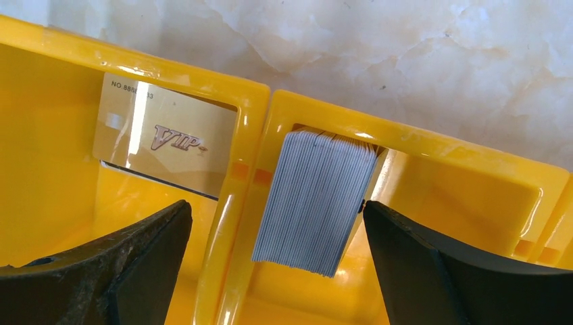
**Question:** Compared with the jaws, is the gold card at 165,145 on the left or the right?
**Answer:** left

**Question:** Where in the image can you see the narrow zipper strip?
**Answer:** I don't see any narrow zipper strip in this image.

